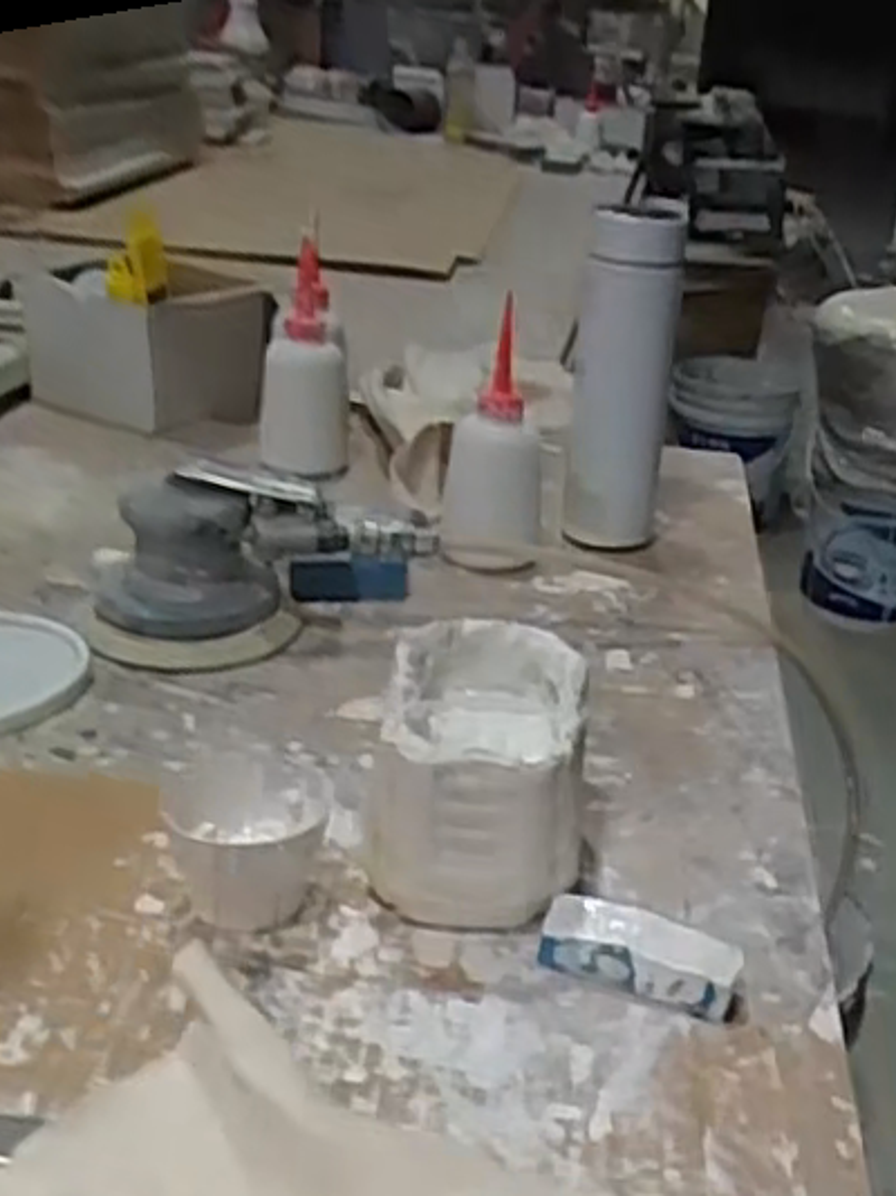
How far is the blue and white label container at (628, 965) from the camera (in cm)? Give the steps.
Endpoints: (543, 920), (738, 985)
True size ≈ 7.8 cm
Size in pixels = √((738 - 543)² + (985 - 920)²) = 206 px
Focal length ≈ 1370 px
Distance = focal length × true size / size in pixels = 1370 × 7.8 / 206 = 51.9 cm
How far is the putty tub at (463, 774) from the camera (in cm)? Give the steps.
Endpoints: (476, 618), (476, 930)
True size ≈ 12.8 cm
Size in pixels = 930 - 618 = 312 px
Distance = focal length × true size / size in pixels = 1370 × 12.8 / 312 = 56.2 cm
